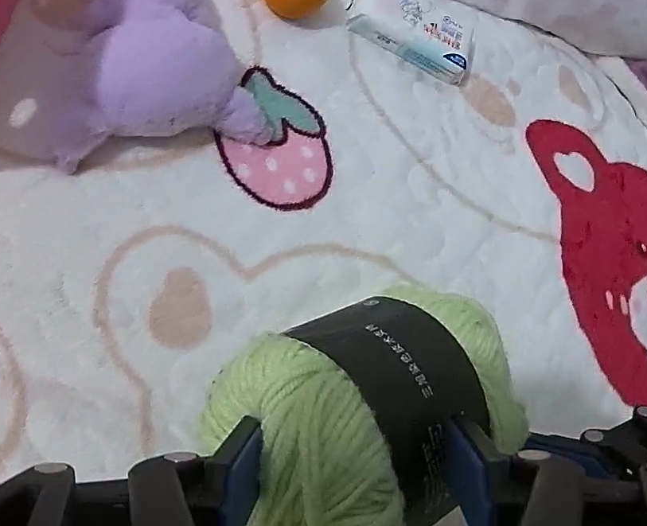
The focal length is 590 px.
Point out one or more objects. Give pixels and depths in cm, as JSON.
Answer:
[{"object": "tissue pack", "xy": [412, 27], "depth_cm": 34.6}, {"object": "purple plush", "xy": [161, 56], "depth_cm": 25.6}, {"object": "light green yarn ball", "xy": [344, 438], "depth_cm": 16.5}, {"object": "patterned blanket", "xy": [25, 295], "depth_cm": 22.3}]

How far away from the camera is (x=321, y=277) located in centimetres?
27.8

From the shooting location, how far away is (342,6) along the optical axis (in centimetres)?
34.9

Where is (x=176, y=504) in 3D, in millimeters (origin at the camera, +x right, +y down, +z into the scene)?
(-25, 40, 92)

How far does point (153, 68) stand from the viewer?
25.4 cm

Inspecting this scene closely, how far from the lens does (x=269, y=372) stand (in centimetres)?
17.8

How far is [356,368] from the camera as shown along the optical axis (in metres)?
0.18

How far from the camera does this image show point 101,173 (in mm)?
258

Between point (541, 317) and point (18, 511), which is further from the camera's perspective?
point (541, 317)

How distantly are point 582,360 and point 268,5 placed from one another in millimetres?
278

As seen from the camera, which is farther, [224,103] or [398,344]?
[224,103]

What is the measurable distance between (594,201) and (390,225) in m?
0.17

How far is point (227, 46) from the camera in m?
0.28

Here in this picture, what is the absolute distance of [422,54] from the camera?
0.35 meters

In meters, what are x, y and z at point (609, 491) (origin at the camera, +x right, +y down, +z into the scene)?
(0.051, 0.040, 0.093)

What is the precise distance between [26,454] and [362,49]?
0.28 m

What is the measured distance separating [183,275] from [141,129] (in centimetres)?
6.9

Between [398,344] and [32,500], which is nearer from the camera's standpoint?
[32,500]
